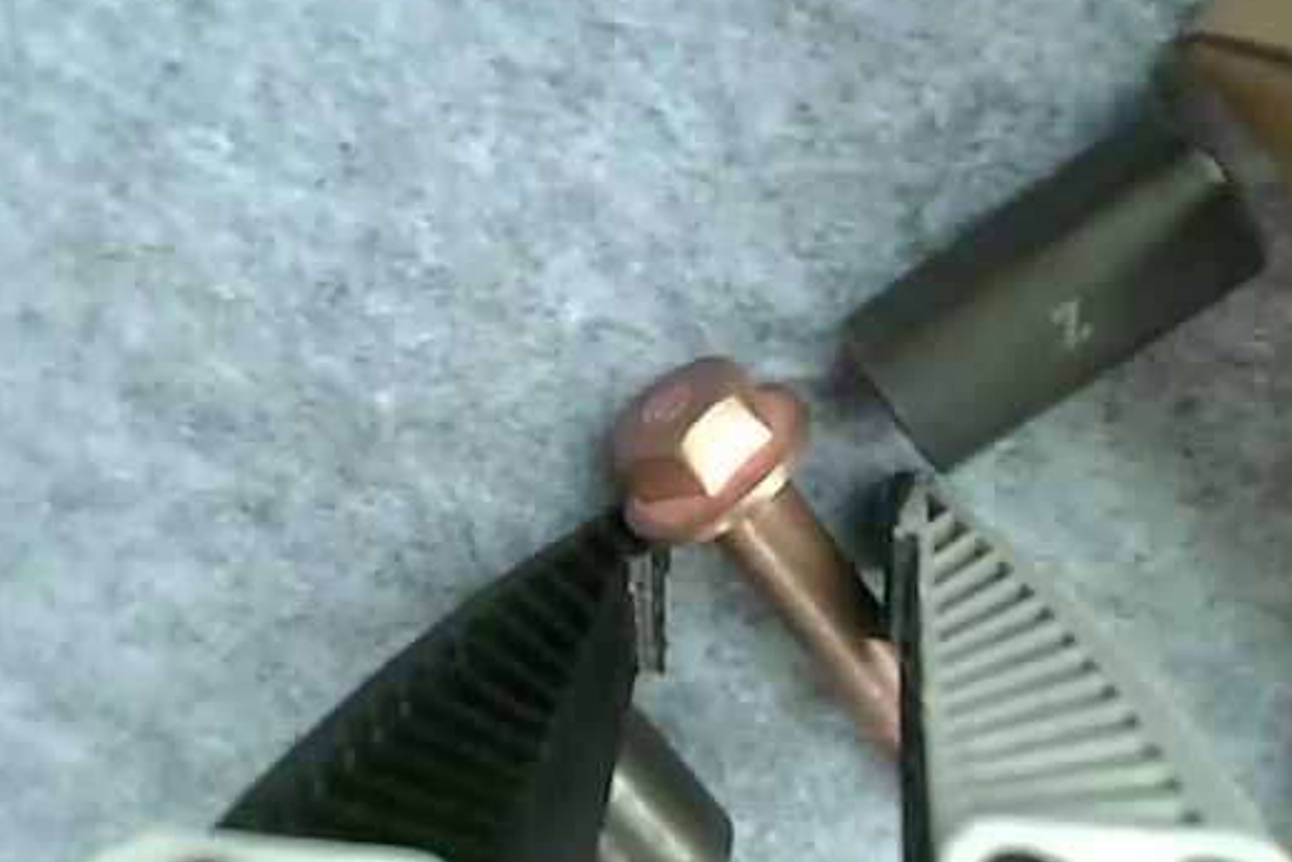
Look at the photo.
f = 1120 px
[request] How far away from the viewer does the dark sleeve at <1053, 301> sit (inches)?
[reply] Roughly 3.9 in.
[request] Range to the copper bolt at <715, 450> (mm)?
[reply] Roughly 104 mm.
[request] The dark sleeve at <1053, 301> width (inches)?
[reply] Roughly 0.7 in.
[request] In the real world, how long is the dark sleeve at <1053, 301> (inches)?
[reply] Roughly 1.4 in.
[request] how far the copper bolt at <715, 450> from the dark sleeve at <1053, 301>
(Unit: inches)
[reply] Roughly 1.3 in.
